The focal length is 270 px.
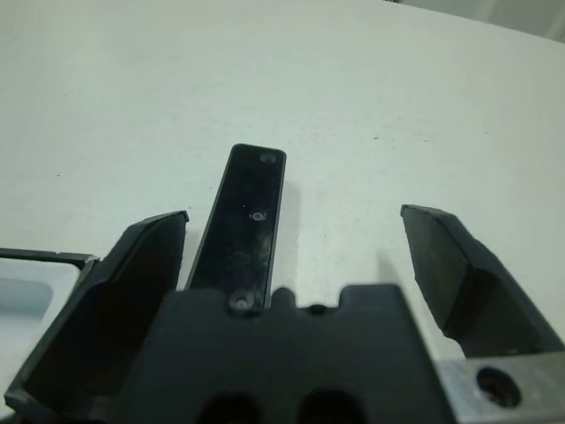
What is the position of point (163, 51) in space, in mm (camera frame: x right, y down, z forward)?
(-99, -135, 236)

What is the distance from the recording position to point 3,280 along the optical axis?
0.252 ft

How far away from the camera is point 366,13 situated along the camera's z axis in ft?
1.243

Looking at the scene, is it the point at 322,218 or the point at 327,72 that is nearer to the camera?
the point at 322,218

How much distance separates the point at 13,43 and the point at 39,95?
0.103 meters

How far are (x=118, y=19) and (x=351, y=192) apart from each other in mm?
289

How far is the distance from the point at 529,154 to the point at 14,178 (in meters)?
0.326

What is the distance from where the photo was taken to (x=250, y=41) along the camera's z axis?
27.1cm

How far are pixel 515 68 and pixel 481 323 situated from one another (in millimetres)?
393

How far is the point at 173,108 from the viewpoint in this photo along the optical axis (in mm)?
184

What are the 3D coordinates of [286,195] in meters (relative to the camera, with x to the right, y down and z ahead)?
(0.002, -0.009, 0.145)

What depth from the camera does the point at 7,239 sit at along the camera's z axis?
11.1 centimetres

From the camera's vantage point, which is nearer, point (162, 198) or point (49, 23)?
point (162, 198)

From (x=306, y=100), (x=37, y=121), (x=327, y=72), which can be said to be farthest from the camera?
(x=327, y=72)

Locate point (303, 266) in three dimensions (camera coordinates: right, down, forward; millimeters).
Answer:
(10, 24, 119)

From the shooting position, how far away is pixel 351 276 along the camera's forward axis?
118 millimetres

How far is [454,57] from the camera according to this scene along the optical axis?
312 mm

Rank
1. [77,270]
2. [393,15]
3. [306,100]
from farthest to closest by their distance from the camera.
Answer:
[393,15] > [306,100] > [77,270]

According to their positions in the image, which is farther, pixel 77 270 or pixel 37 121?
pixel 37 121

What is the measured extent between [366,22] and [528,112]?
0.221 m

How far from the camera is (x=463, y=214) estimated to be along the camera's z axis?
0.150 meters

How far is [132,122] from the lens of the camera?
0.170m

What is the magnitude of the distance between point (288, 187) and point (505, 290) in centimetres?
10.6
